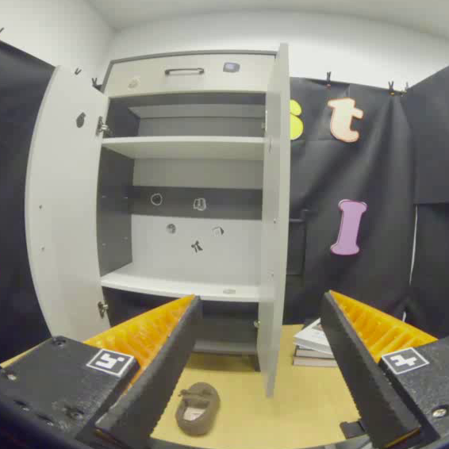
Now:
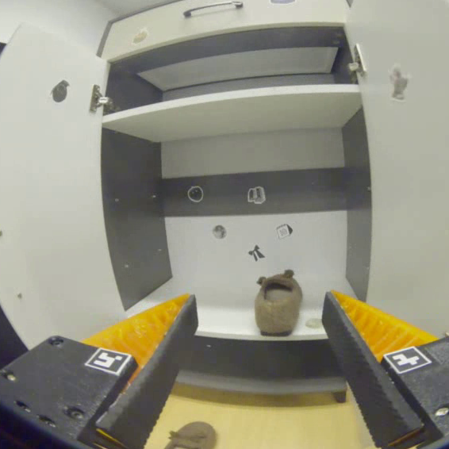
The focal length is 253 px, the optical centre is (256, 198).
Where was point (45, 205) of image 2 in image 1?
[67, 197]
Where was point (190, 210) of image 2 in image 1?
[151, 211]
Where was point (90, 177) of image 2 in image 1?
[92, 182]
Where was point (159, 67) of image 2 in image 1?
[143, 105]
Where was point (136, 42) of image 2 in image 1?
[130, 87]
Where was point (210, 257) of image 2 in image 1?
[163, 247]
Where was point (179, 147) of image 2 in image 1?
[148, 164]
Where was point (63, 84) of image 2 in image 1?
[82, 115]
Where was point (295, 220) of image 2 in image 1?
[226, 224]
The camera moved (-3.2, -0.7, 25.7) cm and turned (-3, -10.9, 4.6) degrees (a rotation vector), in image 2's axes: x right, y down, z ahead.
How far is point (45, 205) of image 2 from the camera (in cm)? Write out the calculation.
Match in image 1: (67, 197)
Lens distortion: too large to triangulate
Estimated depth ≈ 26.4 cm
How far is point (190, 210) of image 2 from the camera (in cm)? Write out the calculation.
Match in image 1: (151, 211)
Lens distortion: too large to triangulate
Estimated depth ≈ 66.2 cm
